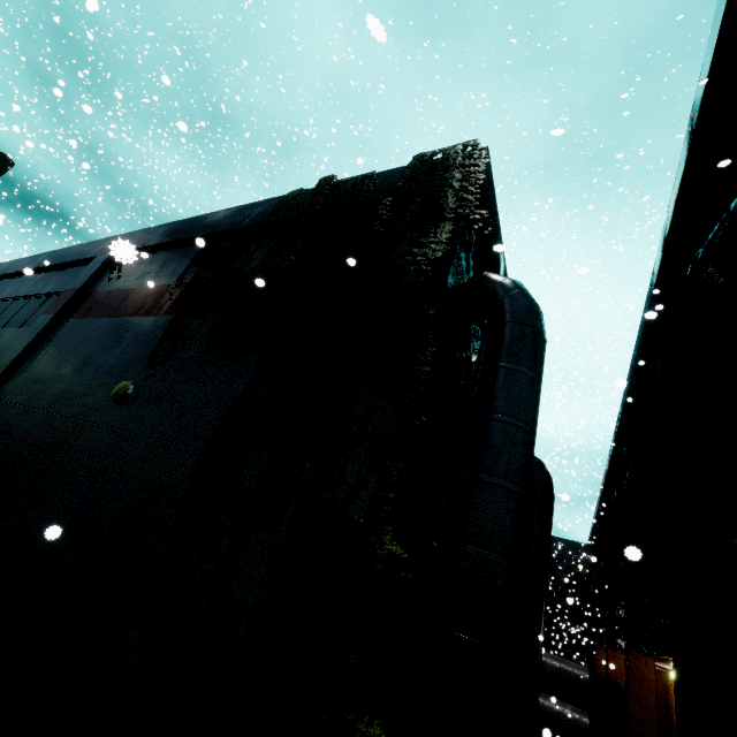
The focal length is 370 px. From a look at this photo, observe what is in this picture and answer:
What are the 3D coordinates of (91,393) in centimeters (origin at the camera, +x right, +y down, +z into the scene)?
(-550, 49, 732)

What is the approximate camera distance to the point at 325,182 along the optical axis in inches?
304

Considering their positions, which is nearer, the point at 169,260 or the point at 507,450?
the point at 507,450

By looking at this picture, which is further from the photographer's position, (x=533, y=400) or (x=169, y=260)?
(x=169, y=260)

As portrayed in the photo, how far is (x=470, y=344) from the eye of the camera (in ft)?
22.8

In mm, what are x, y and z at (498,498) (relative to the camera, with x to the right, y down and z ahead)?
(1526, 1526, 4340)

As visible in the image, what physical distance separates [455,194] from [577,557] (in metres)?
60.3

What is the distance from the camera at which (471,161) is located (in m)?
6.07

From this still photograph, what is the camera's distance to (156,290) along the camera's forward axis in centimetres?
890

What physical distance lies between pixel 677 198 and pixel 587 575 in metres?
27.0

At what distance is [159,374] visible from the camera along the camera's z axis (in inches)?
264

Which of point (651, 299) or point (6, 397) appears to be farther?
point (651, 299)

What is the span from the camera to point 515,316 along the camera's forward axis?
18.6ft

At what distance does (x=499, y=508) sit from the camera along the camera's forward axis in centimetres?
428

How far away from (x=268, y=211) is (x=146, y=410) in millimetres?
5019

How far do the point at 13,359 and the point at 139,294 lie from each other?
3.83 metres

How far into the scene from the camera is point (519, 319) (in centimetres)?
561

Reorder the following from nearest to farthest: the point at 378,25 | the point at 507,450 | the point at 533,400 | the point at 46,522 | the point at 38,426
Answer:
the point at 378,25, the point at 507,450, the point at 533,400, the point at 46,522, the point at 38,426

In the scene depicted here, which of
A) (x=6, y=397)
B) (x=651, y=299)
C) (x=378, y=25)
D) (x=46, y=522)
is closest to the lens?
(x=378, y=25)

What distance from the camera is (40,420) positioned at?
7.50 m

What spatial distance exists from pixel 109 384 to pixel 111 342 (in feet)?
5.00

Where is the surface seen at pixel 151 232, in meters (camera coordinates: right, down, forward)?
(-6.43, -4.04, 10.92)

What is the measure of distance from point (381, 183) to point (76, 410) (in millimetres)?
7350
